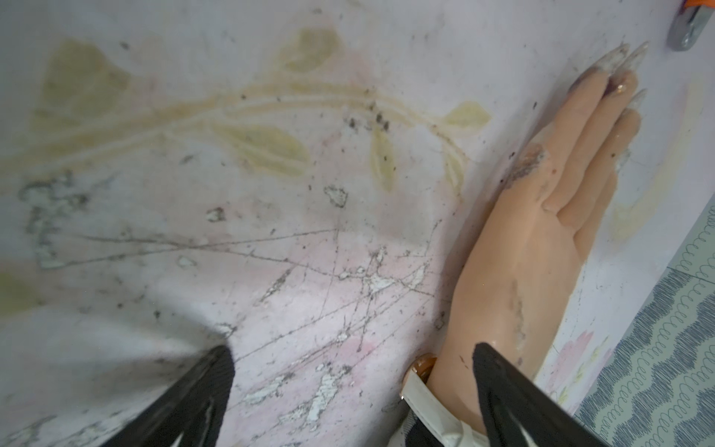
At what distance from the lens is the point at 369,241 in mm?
108

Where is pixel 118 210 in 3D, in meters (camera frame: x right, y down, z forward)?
(-0.061, -0.002, 0.065)

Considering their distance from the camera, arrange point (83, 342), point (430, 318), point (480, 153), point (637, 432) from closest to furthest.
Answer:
1. point (83, 342)
2. point (480, 153)
3. point (430, 318)
4. point (637, 432)

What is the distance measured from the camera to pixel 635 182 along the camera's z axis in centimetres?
23.2

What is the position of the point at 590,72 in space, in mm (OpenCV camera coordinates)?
(114, -65, 119)

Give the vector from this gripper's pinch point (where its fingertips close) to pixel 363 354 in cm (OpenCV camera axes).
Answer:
(0.6, 1.6, 3.6)

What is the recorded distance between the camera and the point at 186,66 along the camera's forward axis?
6.2 centimetres

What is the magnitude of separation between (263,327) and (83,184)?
0.067 metres

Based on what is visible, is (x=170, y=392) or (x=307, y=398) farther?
(x=307, y=398)

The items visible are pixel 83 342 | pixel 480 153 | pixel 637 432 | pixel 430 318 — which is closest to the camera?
pixel 83 342

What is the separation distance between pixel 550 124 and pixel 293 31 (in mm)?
127

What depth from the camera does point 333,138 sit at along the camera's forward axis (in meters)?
0.085

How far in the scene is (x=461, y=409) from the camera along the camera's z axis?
12.8cm

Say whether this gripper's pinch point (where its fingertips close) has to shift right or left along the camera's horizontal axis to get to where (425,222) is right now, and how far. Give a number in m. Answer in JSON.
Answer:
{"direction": "right", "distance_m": 0.035}

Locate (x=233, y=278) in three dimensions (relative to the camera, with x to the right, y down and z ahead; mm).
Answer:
(-40, 19, 85)

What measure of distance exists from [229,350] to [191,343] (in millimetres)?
13

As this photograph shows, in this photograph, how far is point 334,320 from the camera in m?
0.113

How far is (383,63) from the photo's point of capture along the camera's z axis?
85mm

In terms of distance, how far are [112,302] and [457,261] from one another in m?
0.146

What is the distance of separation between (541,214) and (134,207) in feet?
0.531

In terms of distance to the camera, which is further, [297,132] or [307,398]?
[307,398]

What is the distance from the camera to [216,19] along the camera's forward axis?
0.202 feet

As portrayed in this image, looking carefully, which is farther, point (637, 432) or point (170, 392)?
point (637, 432)

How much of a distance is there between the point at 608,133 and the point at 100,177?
210 millimetres

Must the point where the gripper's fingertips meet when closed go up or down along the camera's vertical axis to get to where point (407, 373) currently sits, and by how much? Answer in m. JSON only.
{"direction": "down", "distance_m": 0.039}

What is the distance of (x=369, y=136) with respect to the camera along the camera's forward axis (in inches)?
3.59

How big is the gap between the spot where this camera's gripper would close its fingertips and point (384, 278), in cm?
3.7
